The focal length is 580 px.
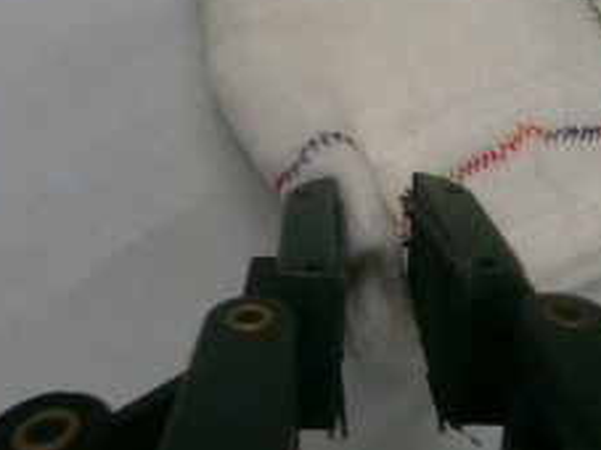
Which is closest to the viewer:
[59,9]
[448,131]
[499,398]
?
[499,398]

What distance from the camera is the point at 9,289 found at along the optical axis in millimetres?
124

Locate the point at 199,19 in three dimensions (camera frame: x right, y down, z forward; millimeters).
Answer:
(-28, -56, 155)

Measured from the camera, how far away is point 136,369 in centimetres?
12.0

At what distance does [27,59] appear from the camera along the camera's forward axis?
0.479 ft

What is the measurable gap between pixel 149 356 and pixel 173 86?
2.66 inches

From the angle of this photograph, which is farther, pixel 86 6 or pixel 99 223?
pixel 86 6

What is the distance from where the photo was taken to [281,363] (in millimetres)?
63

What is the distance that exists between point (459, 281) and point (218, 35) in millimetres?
76

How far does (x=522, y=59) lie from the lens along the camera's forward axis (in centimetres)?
12.9

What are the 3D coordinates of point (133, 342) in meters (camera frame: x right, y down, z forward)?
(-0.035, 0.024, 0.122)

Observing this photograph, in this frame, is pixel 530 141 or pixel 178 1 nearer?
pixel 530 141

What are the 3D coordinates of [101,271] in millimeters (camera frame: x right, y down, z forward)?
(-43, 10, 127)

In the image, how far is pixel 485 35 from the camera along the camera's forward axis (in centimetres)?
13.1

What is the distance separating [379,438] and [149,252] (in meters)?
0.063

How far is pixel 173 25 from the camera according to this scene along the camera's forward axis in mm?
153

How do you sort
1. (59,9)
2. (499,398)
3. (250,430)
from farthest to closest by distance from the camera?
(59,9) > (499,398) > (250,430)

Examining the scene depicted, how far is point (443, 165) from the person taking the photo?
11.3 centimetres

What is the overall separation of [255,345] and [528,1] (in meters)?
0.118

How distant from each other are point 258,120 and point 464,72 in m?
0.050

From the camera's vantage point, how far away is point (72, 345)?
12.1cm

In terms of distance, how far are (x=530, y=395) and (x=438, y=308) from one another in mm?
18

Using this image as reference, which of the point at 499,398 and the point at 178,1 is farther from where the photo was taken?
the point at 178,1
